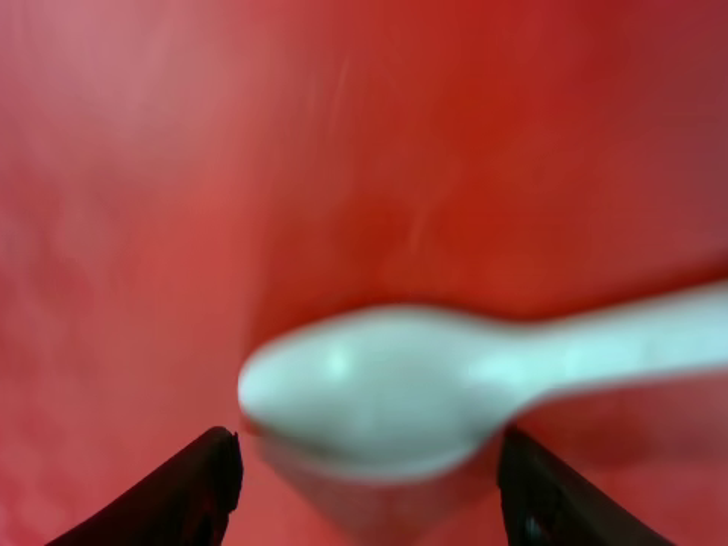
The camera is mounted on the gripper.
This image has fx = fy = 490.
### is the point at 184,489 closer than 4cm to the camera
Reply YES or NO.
NO.

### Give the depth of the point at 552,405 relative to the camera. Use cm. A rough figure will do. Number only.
9

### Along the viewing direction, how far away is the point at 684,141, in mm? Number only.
72

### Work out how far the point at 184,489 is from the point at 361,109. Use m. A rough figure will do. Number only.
0.06

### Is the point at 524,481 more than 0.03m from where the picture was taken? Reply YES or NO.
YES.

